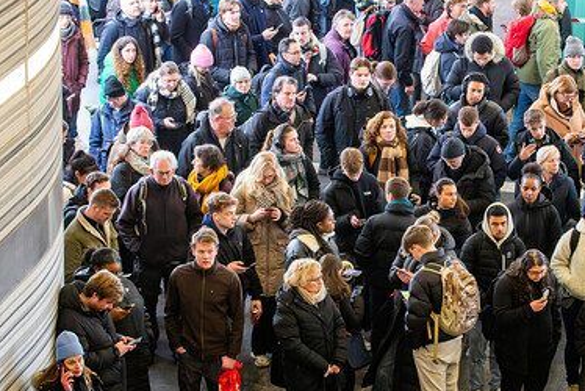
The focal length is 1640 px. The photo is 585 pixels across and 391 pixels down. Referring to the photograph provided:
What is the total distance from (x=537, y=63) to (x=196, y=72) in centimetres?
363

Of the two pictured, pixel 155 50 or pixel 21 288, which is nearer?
pixel 21 288

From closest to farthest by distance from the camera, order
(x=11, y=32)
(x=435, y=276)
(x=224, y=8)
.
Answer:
1. (x=11, y=32)
2. (x=435, y=276)
3. (x=224, y=8)

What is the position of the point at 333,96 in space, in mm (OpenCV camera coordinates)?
(384, -922, 15180)

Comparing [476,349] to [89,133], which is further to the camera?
[89,133]

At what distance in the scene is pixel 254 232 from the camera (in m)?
12.3

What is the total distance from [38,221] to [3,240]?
2.12 feet

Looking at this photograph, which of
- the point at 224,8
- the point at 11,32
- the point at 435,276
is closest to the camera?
the point at 11,32

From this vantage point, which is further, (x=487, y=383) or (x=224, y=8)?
(x=224, y=8)

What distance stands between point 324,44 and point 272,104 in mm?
1972

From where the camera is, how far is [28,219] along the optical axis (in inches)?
377

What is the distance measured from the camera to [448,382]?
1110 centimetres

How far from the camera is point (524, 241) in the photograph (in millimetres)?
12611

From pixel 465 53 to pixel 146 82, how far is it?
3032 millimetres

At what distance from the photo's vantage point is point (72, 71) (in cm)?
1633

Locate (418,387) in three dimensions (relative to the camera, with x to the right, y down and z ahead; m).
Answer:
(0.88, 1.34, 11.45)

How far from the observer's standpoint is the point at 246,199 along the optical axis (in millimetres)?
12503

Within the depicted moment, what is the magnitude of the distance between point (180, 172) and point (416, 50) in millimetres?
4298

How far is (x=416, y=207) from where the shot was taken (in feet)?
41.3

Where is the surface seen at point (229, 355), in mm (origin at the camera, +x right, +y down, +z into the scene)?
(-416, 1055, 10859)

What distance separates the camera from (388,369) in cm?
1151

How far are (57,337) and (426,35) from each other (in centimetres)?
798

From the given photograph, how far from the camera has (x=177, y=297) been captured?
1083 centimetres
